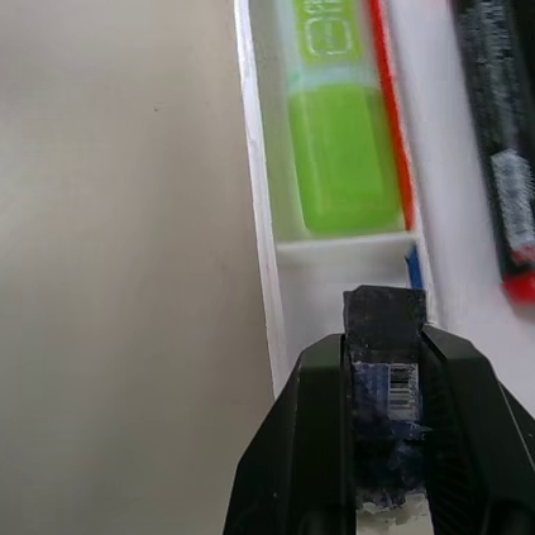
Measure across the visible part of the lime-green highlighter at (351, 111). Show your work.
Physical size: about 2.5 cm
Edges: (290, 121), (385, 107)
Size in pixels = sqrt((385 - 290)^2 + (121 - 107)^2) = 96 px
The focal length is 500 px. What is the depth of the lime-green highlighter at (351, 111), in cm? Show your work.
Distance = focal length * physical size / size in pixels = 500 * 2.5 / 96 = 13.0 cm
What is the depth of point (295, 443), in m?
0.07
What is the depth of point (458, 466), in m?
0.07
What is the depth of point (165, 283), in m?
0.13
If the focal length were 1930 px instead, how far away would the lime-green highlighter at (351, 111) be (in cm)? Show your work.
Distance = focal length * physical size / size in pixels = 1930 * 2.5 / 96 = 50.3 cm
